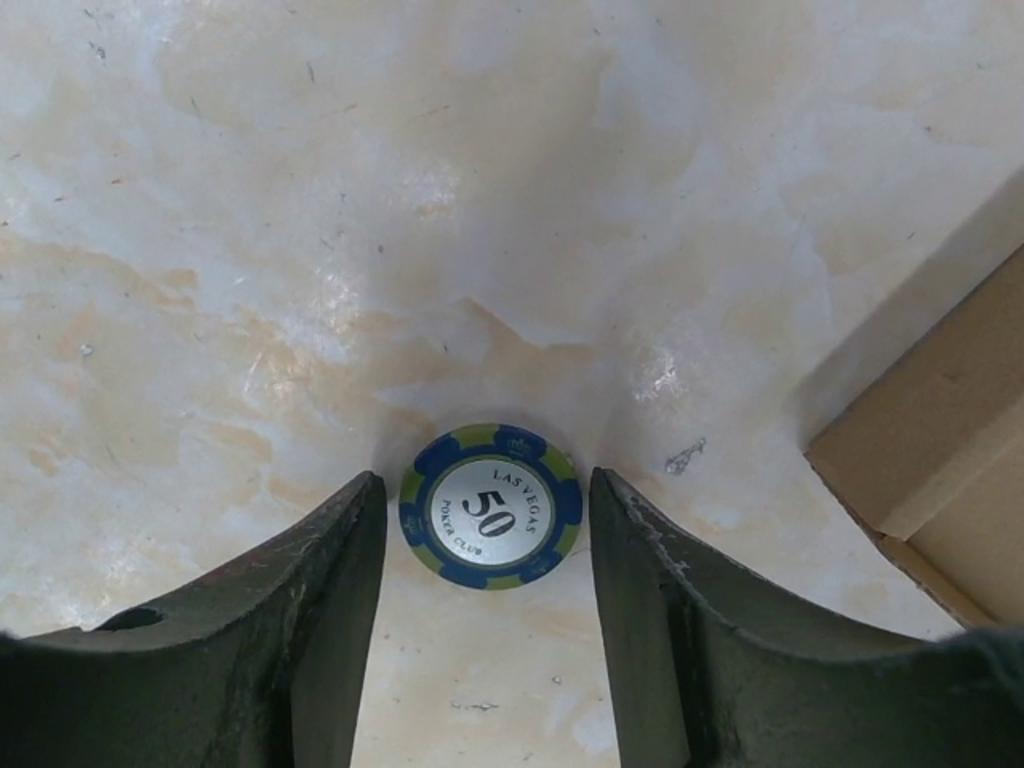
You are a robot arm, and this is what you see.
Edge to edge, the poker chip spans 1.5 in.
